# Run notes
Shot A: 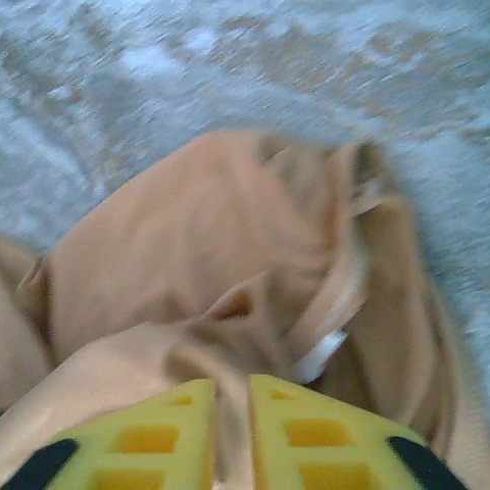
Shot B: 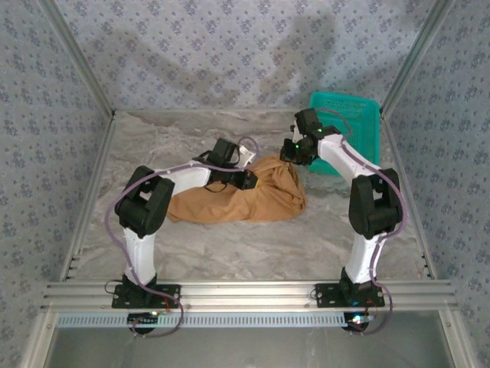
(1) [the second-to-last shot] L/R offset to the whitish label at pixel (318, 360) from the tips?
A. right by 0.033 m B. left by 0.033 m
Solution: A. right by 0.033 m
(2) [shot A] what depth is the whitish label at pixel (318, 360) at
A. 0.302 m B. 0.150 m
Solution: B. 0.150 m
